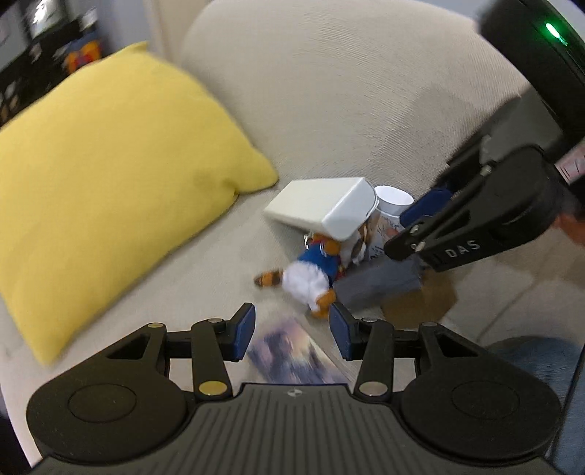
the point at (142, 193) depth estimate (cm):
25.9
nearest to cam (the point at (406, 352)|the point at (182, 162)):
point at (406, 352)
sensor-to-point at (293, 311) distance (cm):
27.2
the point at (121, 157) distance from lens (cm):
24.6
